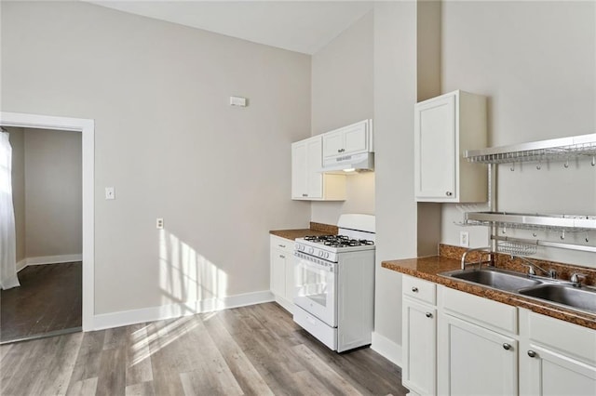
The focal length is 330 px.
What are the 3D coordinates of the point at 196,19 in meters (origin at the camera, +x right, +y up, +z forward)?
(-1.14, 2.01, 3.76)

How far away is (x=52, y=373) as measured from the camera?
8.59 ft

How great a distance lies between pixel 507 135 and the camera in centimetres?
226

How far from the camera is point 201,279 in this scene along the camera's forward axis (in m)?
3.97

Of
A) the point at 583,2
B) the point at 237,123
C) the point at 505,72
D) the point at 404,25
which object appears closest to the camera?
the point at 583,2

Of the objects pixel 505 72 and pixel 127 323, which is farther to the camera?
pixel 127 323

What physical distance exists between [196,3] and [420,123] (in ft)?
8.53

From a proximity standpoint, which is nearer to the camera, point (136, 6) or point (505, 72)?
point (505, 72)

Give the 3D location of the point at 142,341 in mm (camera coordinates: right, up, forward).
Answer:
(-1484, -1377, 3191)

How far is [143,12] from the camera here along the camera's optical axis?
360 cm

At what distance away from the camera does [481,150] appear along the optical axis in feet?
6.70

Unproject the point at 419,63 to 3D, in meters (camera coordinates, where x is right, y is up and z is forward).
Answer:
(0.95, 1.05, 2.61)

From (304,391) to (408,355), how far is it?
77cm

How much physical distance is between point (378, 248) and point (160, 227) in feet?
7.87

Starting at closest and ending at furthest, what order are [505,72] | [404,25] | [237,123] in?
[505,72] < [404,25] < [237,123]

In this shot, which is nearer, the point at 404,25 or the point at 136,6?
the point at 404,25

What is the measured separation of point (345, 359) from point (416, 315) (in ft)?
3.17

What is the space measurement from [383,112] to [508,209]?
129cm

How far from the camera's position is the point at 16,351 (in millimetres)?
2945

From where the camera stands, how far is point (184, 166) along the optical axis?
389cm

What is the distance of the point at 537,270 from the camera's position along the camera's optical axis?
2049 mm

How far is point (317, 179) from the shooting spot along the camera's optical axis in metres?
3.93

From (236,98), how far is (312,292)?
2.53 m
